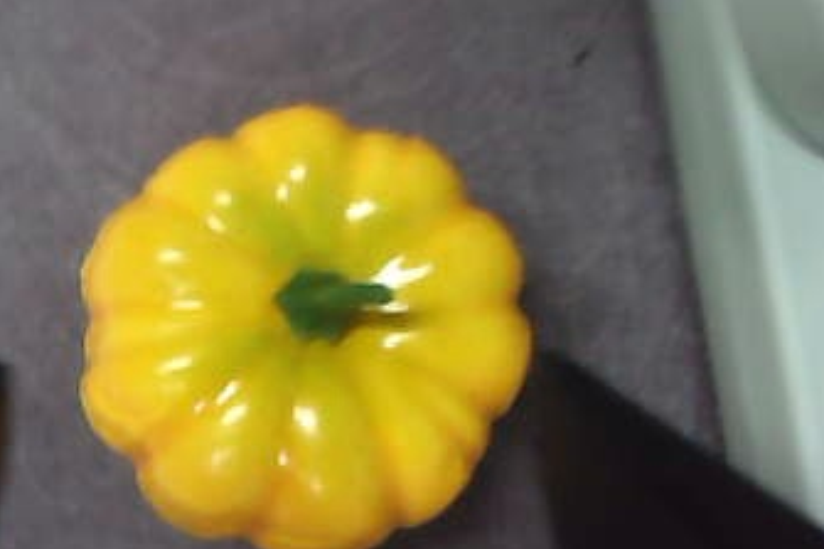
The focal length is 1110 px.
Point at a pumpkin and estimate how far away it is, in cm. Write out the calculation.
Pixel: (306, 328)
Opposite edges: (158, 167), (444, 502)
Size in pixels = √((444 - 158)² + (502 - 167)²) = 440 px
Actual size ≈ 7.5 cm
Depth = focal length × actual size / size in pixels = 1110 × 7.5 / 440 = 18.9 cm
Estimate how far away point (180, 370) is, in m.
0.181
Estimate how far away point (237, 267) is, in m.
0.187
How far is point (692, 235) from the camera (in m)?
0.219
